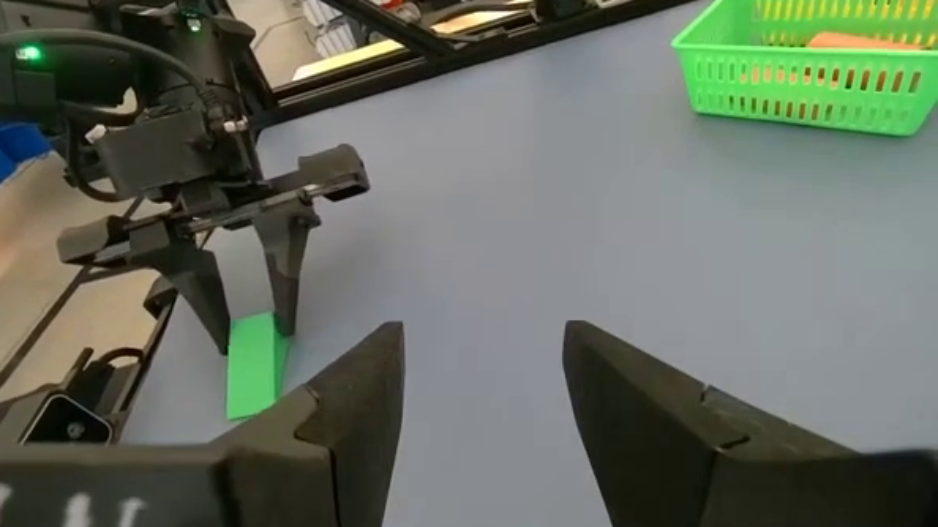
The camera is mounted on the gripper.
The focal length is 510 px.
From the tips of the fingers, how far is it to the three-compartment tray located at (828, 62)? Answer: Around 29.4 centimetres to the three-compartment tray.
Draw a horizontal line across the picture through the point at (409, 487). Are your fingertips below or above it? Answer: The fingertips appear above the point at (409, 487) in the picture.
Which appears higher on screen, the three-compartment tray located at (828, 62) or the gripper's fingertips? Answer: In the camera image, the three-compartment tray located at (828, 62) appears higher than the gripper's fingertips.
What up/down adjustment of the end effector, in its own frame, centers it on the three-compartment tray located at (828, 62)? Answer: The gripper should go 5.7 centimetres up.
